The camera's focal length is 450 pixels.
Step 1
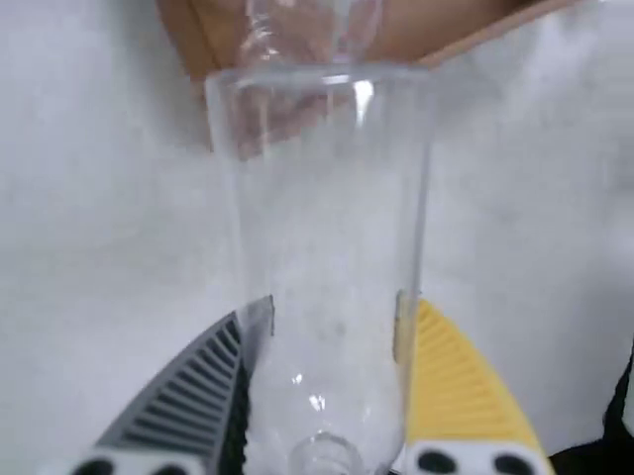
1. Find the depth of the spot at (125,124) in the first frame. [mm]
Somewhere near 226 millimeters.
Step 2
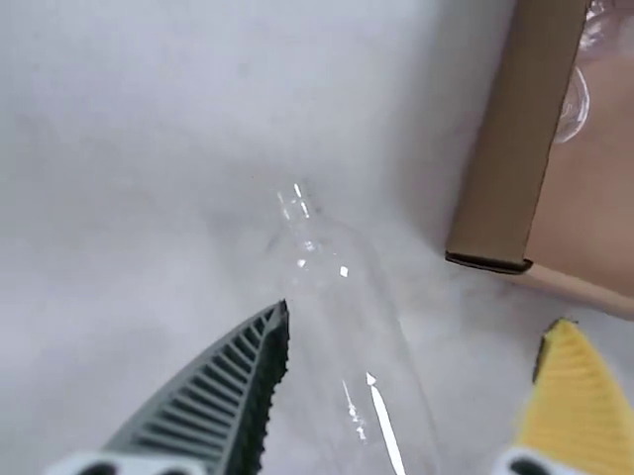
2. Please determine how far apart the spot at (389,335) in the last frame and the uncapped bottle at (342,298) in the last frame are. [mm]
About 26 millimeters apart.
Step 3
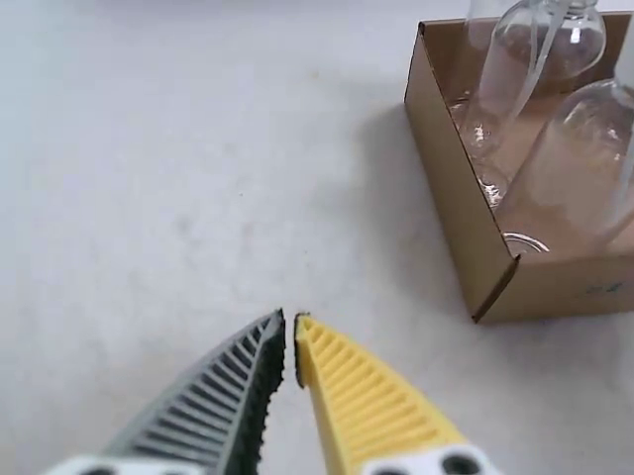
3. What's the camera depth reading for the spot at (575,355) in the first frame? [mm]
It's 258 millimeters away.
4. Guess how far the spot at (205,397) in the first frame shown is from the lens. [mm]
Close to 117 millimeters.
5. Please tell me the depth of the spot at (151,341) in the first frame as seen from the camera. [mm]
252 millimeters or so.
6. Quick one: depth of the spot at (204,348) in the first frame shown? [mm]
Its depth is about 131 millimeters.
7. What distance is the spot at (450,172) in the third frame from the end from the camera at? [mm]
235 millimeters, roughly.
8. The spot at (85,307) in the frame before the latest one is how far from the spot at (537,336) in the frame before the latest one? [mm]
184 millimeters or so.
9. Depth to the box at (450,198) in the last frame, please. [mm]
Roughly 207 millimeters.
